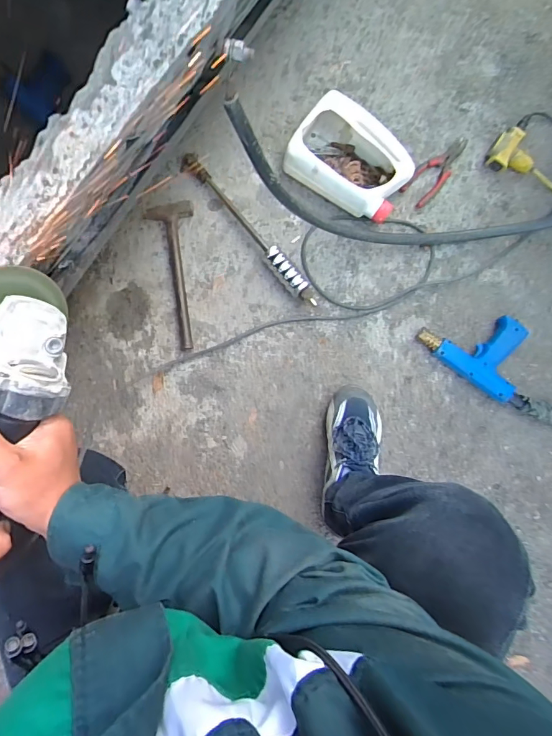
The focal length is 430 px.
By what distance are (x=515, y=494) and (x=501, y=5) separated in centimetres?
105.1

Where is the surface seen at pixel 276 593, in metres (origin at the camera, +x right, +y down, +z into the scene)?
(0.001, 0.179, 0.340)

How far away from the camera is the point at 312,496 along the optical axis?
821mm

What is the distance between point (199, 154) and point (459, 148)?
546 millimetres

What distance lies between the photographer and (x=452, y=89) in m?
0.92

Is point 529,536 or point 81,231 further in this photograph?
point 529,536

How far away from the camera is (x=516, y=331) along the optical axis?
33.32 inches

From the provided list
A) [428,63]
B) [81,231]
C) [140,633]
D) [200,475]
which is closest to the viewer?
[140,633]

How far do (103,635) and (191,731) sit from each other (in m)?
0.11

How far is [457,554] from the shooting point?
0.34 m

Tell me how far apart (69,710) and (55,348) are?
26.5 centimetres

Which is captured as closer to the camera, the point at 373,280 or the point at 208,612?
the point at 208,612

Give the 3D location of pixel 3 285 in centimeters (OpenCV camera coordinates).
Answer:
(-24.7, -7.5, 38.7)

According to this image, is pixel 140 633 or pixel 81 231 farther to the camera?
pixel 81 231

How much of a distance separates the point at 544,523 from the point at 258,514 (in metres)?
0.71

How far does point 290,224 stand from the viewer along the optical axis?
2.861ft

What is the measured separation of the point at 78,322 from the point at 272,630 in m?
0.72

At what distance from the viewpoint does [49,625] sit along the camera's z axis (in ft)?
1.69

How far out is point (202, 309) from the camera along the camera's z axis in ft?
2.78

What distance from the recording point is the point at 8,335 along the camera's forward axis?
0.36m

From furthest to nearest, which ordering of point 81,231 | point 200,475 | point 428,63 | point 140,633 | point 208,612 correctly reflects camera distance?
1. point 428,63
2. point 200,475
3. point 81,231
4. point 208,612
5. point 140,633

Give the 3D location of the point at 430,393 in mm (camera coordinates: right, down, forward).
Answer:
(307, 50, 850)

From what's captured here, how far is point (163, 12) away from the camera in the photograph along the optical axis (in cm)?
39.2
